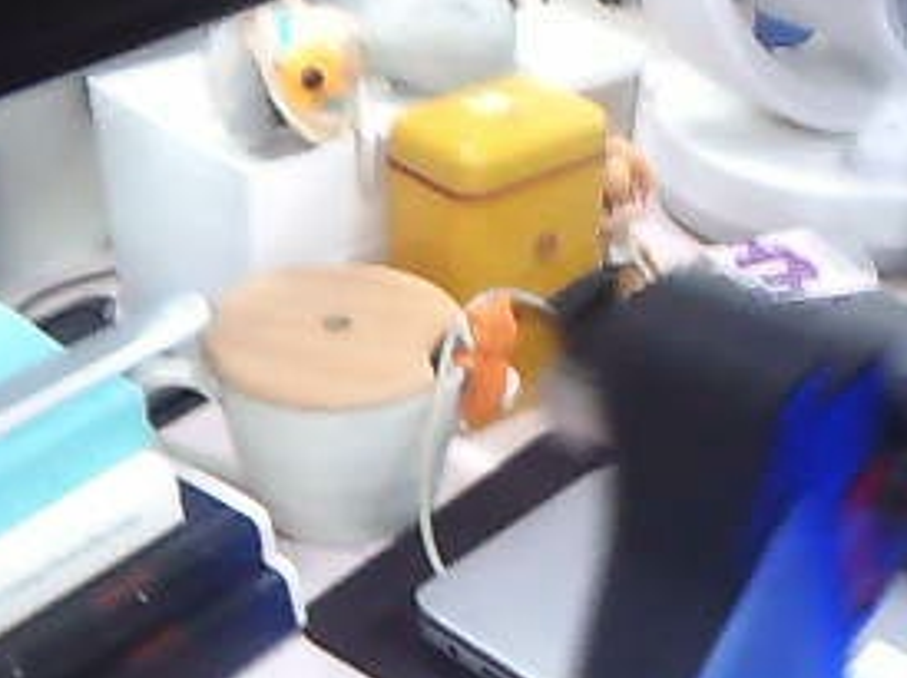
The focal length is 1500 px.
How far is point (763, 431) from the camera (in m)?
0.145
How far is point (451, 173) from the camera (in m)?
0.598
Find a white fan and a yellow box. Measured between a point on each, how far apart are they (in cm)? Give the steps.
White fan: at (842, 133), depth ~ 80.1 cm
Yellow box: at (494, 163), depth ~ 59.6 cm
Gap in the image plane ~ 19.7 cm
Depth gap = 80.1 - 59.6 = 20.5 cm
Straight-line distance = sqrt(gap in the image plane**2 + depth gap**2) = sqrt(19.7**2 + 20.5**2) = 28.4 cm
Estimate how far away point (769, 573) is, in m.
0.150
